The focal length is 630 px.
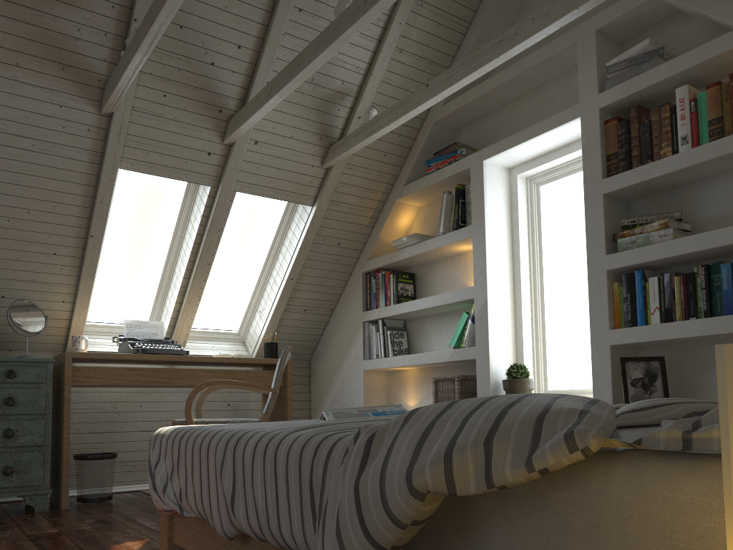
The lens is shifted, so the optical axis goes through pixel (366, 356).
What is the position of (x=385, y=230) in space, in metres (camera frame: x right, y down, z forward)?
(0.12, -0.81, 4.05)

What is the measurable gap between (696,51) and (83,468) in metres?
3.42

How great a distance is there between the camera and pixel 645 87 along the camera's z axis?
2.57 meters

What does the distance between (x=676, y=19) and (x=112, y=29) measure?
95.3 inches

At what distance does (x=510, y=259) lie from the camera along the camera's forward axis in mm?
3372

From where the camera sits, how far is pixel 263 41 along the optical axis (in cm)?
302

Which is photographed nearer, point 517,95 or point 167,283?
point 517,95

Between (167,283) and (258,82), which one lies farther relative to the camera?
(167,283)

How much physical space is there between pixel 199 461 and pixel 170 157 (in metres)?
2.33

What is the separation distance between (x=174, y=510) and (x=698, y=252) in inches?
81.6

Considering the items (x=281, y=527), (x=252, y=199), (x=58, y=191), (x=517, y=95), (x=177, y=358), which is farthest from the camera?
(x=252, y=199)

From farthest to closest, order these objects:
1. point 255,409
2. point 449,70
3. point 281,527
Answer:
1. point 255,409
2. point 449,70
3. point 281,527

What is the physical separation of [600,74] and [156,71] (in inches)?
79.0

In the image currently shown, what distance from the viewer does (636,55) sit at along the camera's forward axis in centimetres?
260

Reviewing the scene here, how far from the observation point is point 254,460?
1.14 meters

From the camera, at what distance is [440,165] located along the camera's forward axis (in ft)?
11.7

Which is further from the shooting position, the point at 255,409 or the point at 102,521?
the point at 255,409

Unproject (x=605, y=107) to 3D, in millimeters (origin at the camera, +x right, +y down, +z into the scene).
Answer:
(1041, -1082, 2736)

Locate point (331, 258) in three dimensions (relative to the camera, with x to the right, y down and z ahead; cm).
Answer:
(-23, -64, 413)

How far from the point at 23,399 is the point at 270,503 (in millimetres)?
2541

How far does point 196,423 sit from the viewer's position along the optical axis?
2866 mm

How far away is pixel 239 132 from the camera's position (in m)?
3.16

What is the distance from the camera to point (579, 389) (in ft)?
10.3
